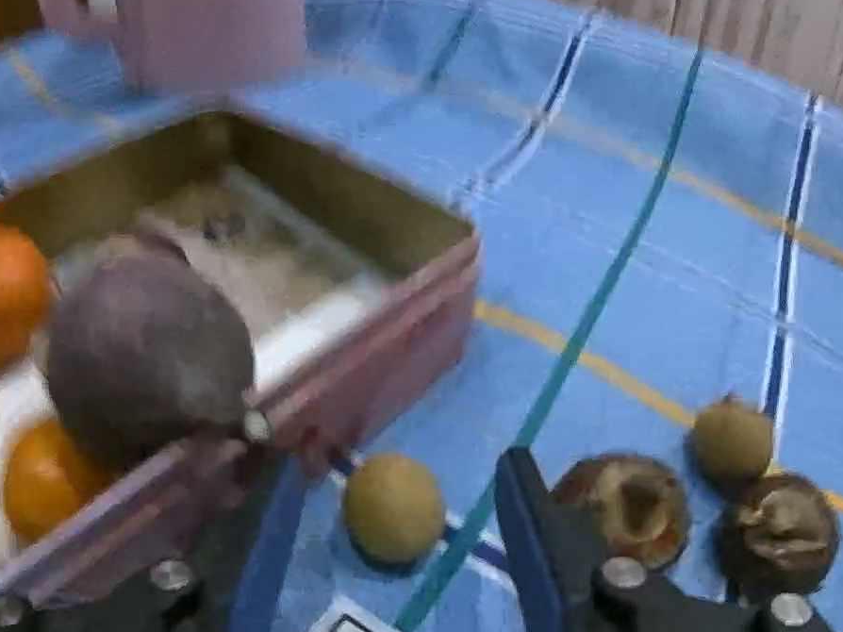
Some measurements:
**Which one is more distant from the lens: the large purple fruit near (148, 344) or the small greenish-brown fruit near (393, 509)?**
the small greenish-brown fruit

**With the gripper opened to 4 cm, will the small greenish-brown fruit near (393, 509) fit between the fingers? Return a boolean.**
true

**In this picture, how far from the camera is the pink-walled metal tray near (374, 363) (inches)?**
5.8 in

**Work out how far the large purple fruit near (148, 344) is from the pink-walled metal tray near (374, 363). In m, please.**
0.060 m

